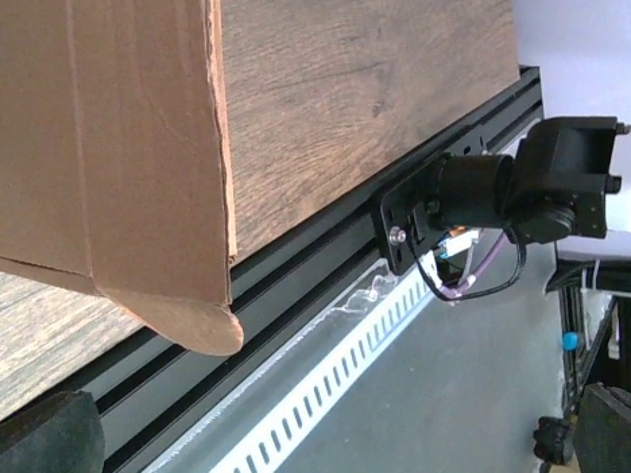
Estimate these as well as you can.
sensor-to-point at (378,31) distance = 15.8 inches
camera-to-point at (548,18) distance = 25.0 inches
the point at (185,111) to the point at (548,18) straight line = 25.6 inches
